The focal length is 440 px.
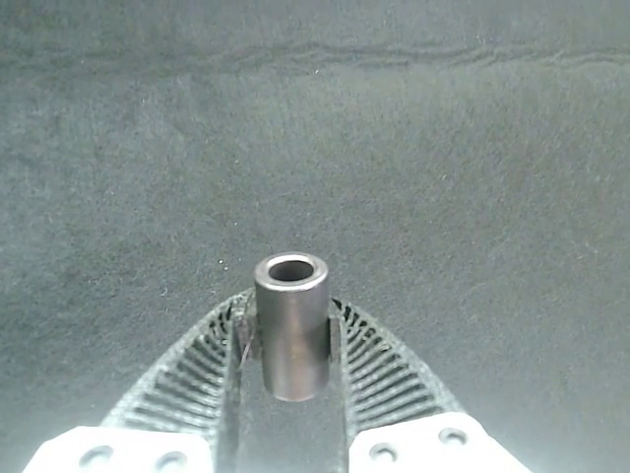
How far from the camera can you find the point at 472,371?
253 millimetres

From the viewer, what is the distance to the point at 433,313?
0.827 ft

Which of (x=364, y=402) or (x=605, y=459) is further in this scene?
(x=605, y=459)

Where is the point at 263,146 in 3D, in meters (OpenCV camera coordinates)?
(-0.033, -0.048, 0.234)

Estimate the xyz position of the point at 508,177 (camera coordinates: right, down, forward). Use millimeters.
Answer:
(121, -39, 294)

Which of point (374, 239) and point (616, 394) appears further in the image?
point (616, 394)

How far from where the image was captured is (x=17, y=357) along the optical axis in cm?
17.7

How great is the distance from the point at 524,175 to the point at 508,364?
0.407 ft

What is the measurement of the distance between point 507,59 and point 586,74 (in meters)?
0.079

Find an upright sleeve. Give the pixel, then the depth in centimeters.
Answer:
(291,336), 11.5 centimeters

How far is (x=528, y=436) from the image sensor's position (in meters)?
0.259

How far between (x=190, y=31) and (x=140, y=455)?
21.7cm

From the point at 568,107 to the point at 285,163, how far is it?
228 millimetres

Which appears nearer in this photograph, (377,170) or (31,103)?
(31,103)

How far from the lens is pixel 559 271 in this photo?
0.964ft

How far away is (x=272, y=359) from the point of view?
120mm

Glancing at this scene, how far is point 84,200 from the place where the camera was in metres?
0.197

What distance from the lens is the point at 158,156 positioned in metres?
0.213
